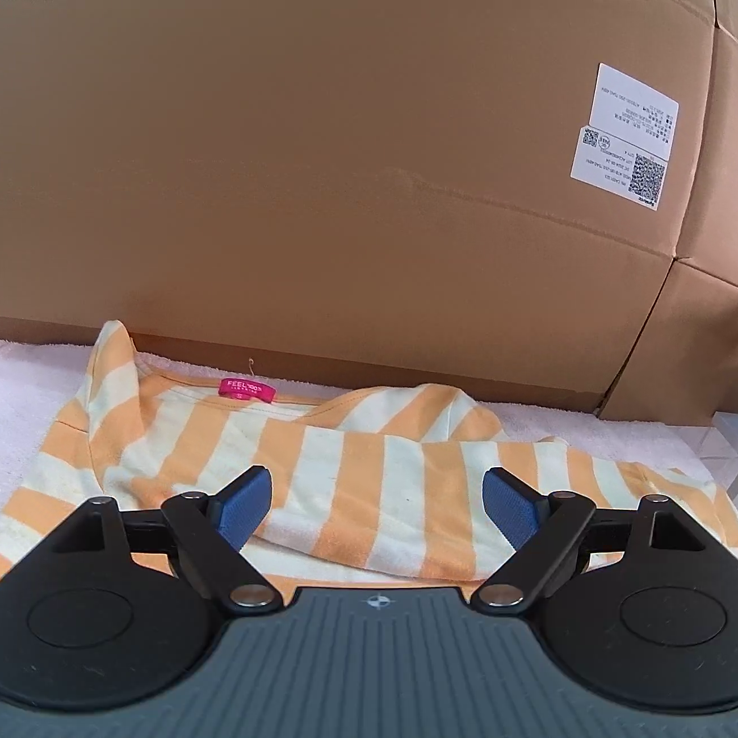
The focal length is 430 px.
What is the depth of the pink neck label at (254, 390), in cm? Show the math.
Actual size ≈ 4.0 cm
Edge pixels: (218, 386), (276, 393)
Size in pixels = √((276 - 218)² + (393 - 386)²) = 58 px
Distance = focal length × actual size / size in pixels = 430 × 4.0 / 58 = 29.7 cm
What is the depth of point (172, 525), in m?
0.07
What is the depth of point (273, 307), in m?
0.29
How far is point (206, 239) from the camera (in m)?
0.27
